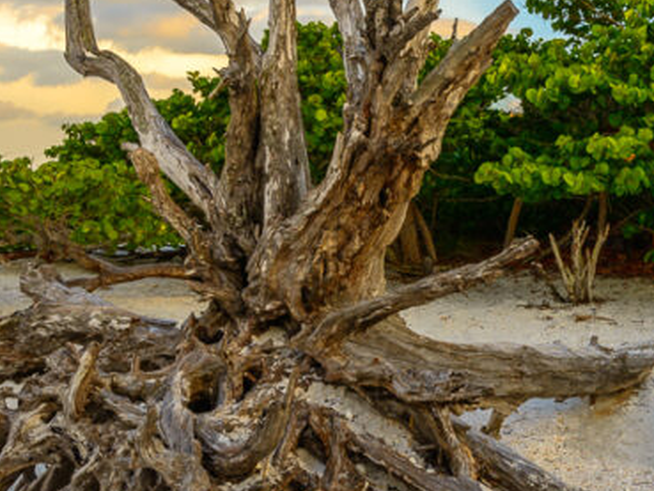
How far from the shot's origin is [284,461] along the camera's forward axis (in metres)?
3.48

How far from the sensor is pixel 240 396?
13.7 feet

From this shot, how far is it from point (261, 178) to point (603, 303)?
279 inches

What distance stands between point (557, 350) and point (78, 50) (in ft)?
11.1

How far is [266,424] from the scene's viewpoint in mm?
3351

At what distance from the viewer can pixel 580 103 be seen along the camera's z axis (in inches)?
431

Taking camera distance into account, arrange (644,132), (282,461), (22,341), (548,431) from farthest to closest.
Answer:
(644,132) > (548,431) > (22,341) > (282,461)

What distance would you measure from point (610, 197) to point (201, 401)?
10227 mm

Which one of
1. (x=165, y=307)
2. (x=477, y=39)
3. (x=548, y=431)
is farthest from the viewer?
(x=165, y=307)

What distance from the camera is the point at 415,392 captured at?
3.84 metres

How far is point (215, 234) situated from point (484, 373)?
172 centimetres

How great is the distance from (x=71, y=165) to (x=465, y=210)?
5.95 meters

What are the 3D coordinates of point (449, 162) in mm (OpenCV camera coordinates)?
(1647, -1127, 12586)

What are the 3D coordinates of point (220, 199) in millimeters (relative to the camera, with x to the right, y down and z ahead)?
(-525, -237, 5002)

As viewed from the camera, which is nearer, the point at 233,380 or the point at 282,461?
the point at 282,461

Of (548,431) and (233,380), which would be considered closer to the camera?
(233,380)

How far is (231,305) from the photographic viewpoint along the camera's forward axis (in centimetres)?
477

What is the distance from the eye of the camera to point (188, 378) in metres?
4.12

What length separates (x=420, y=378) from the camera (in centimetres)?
388

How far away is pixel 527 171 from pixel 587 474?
4.84m

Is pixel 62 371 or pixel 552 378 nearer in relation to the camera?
pixel 62 371

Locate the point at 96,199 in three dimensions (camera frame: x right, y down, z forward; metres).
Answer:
(-2.72, -0.56, 12.14)

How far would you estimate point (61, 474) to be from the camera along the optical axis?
4447 mm
